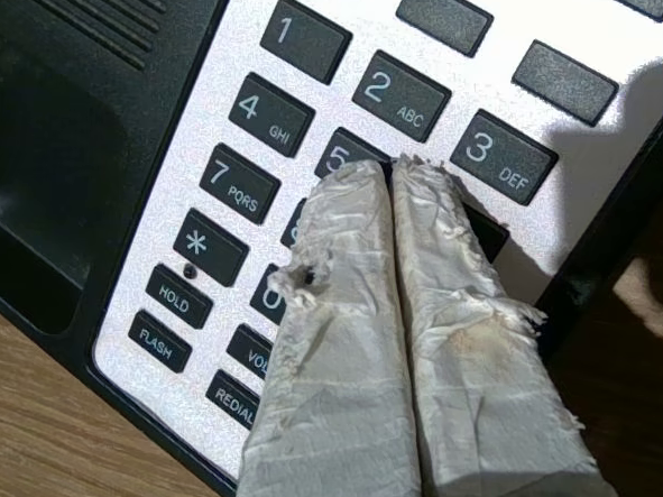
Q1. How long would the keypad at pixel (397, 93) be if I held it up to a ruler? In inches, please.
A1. 0.6

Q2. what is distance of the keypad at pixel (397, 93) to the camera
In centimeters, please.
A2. 12.0

